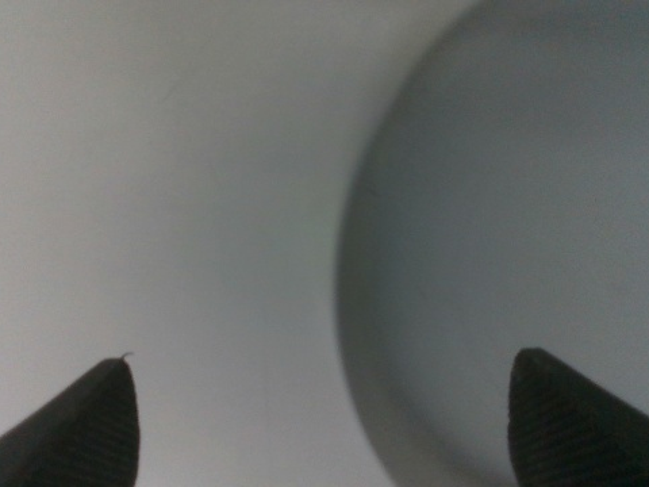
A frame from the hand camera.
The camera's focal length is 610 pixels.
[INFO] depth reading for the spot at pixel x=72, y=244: 6.7 inches
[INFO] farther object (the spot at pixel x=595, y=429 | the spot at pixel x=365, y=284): the spot at pixel x=365, y=284
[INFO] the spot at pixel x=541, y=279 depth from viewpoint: 7.4 inches
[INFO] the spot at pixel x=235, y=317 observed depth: 7.1 inches
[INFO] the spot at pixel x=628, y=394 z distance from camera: 7.8 inches
